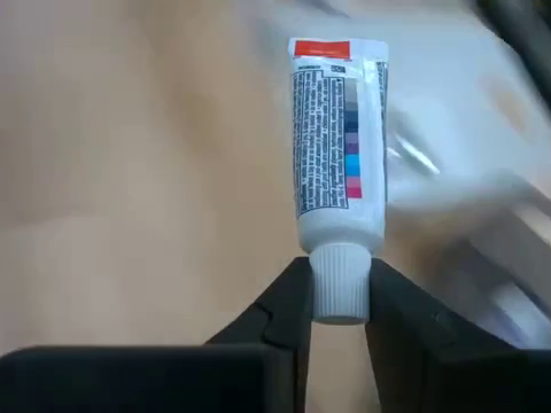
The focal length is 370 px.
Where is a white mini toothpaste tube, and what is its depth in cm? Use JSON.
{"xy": [340, 67], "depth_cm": 11.7}
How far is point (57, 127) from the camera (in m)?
0.258
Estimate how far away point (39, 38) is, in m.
0.281
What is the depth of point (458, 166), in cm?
35.3
